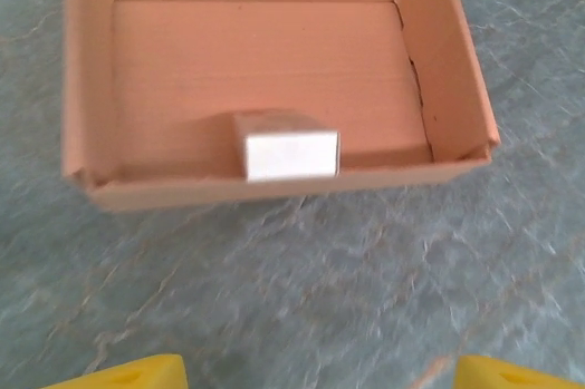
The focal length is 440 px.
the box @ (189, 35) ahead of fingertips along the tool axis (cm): 15
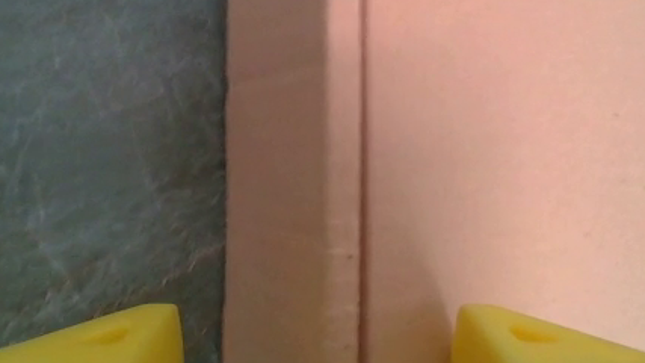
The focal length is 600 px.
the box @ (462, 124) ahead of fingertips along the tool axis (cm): 2
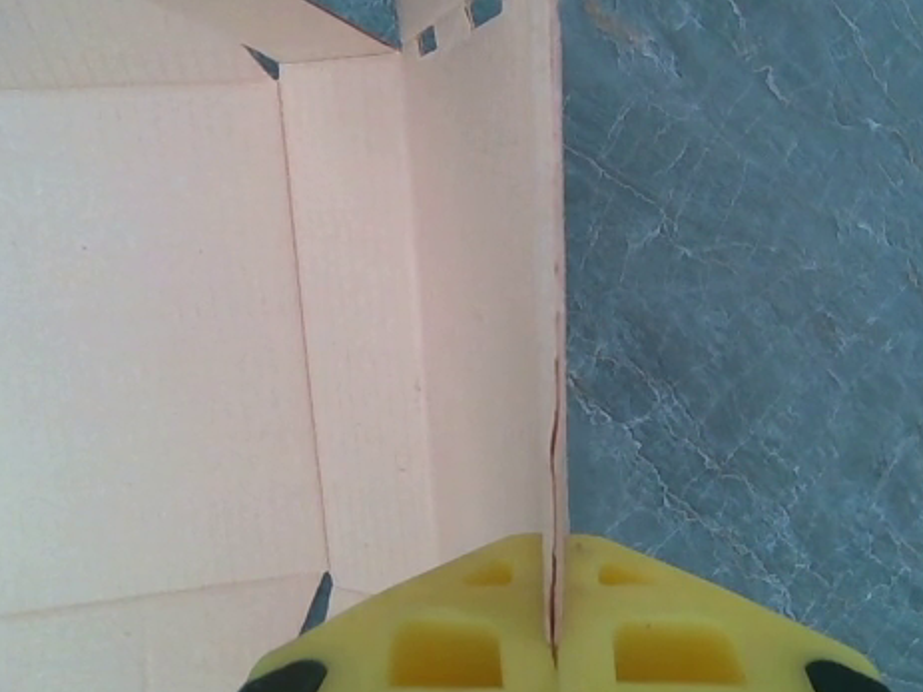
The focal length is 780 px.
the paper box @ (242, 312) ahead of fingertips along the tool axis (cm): 11
